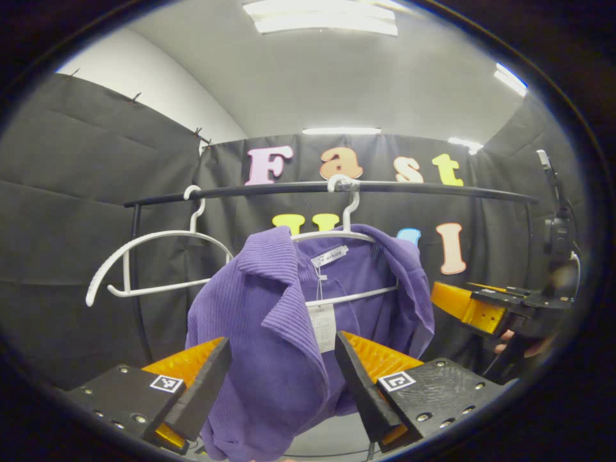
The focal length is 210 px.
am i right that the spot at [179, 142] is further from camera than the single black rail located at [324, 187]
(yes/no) Yes
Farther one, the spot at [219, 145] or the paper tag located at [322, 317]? The spot at [219, 145]
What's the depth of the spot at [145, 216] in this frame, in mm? Roughly 792 millimetres
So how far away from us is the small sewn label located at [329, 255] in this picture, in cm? Roughly 27.9 centimetres
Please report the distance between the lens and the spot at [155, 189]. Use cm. Roughly 85.9 centimetres
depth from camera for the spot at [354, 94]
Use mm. Roughly 1970 millimetres
